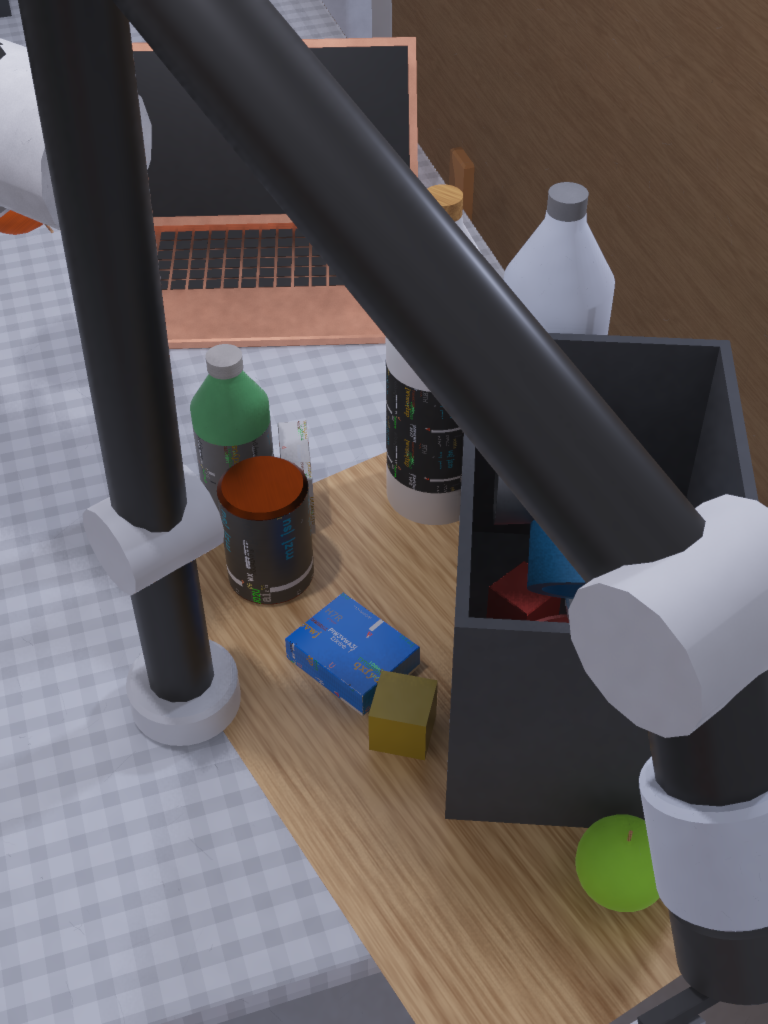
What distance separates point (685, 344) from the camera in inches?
39.42

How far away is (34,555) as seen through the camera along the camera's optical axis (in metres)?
1.15

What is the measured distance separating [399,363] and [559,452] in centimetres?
58.6

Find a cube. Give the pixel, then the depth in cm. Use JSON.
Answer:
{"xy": [402, 715], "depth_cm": 97.4}

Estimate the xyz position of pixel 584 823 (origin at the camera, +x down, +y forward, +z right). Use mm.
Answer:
(227, 952, 146)

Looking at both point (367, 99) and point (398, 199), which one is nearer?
point (398, 199)

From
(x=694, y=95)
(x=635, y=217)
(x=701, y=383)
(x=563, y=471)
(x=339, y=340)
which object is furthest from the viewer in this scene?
(x=635, y=217)

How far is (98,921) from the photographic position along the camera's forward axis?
0.91 meters

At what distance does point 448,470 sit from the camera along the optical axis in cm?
112.7

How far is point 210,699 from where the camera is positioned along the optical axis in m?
1.00

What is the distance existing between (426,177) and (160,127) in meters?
0.33

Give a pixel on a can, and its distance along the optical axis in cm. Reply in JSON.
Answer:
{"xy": [266, 529], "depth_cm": 103.9}

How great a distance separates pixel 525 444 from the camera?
49.0cm

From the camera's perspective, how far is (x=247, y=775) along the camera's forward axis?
99.0 cm

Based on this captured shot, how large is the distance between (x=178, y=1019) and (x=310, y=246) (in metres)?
0.88

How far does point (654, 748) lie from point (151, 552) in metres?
0.44

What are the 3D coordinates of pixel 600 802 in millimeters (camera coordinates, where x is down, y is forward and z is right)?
(207, 931, 154)

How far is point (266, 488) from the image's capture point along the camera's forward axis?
1050mm

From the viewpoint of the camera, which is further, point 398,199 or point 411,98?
point 411,98
